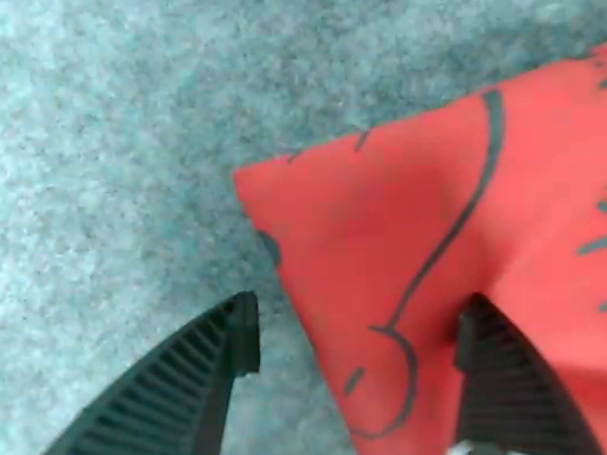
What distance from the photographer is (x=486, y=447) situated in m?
0.08

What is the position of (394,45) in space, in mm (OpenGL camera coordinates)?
(21, 42, -121)

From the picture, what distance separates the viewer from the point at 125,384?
93mm

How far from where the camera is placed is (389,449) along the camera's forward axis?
0.414ft

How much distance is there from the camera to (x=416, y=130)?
11.6 cm

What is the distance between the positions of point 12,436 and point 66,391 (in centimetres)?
1.9

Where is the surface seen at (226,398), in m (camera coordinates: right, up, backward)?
(-0.016, -0.036, -0.110)

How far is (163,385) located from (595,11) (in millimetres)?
123

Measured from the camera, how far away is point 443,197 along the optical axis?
0.12 meters

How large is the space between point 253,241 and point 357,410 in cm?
4.8

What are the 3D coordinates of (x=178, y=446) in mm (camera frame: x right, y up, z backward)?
(-20, -35, -84)

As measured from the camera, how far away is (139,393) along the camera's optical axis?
0.09 metres

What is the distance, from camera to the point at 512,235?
0.12 meters

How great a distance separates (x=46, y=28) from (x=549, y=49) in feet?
0.38

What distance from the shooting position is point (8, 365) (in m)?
0.13

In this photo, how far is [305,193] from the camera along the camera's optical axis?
0.395 feet

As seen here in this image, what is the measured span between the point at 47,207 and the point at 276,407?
74 millimetres

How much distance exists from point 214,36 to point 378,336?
7.9 cm
